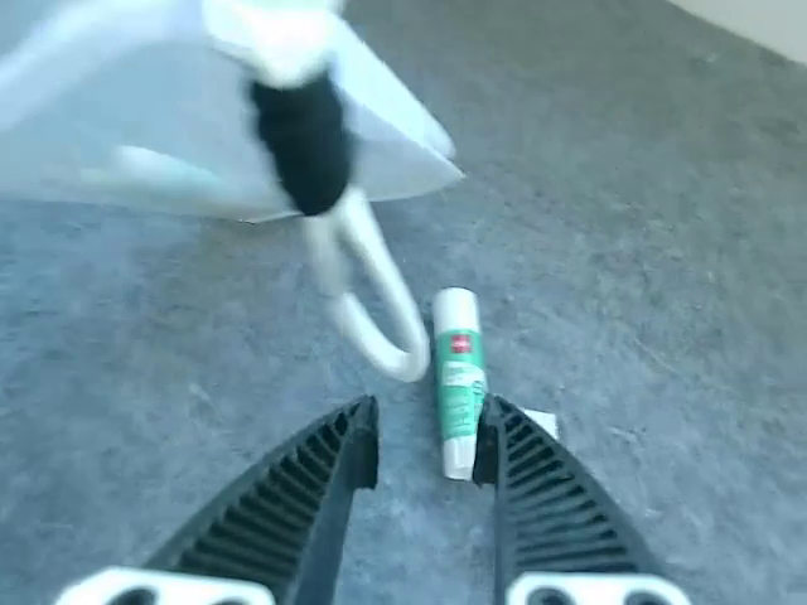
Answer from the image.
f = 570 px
Planning a pinch grasp: is the green-and-white glue stick tube near 457,373 narrower than the 1 centimeter finger gap? Answer in JSON. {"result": false}
Whats the length of the green-and-white glue stick tube near 457,373
Answer in cm. Answer in JSON. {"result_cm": 8.4}
How long would a straight line from the green-and-white glue stick tube near 457,373 to the grey carpeted counter near 656,252 be? Answer in cm. Answer in JSON. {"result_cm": 12.4}
